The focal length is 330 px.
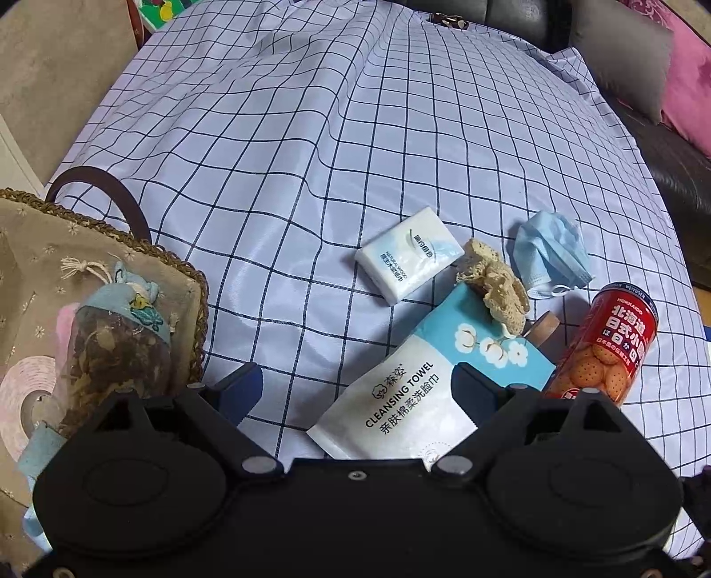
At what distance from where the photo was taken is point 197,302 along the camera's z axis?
0.17 m

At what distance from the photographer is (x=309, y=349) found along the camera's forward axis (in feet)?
0.81

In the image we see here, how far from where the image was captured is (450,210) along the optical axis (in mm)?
296

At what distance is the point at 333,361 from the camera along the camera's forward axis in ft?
0.81

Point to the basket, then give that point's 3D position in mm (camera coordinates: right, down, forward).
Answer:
(196, 285), at (-90, -3, 170)

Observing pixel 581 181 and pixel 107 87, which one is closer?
pixel 581 181

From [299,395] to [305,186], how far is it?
166 mm

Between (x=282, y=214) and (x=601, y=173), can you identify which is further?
(x=601, y=173)

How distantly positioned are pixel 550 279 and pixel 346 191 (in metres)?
0.20

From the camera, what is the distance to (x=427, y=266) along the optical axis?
253 millimetres

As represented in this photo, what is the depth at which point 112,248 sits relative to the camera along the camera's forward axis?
0.498 ft

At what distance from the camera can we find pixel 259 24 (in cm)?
40.8

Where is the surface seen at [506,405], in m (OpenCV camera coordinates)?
(0.041, 0.032, 0.082)

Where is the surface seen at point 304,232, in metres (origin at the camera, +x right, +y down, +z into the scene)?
(-0.042, -0.046, 0.259)

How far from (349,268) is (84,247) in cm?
20.0

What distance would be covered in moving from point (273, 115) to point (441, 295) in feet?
0.76

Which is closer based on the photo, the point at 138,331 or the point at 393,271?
the point at 138,331

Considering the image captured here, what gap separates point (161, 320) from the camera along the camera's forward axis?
0.14m
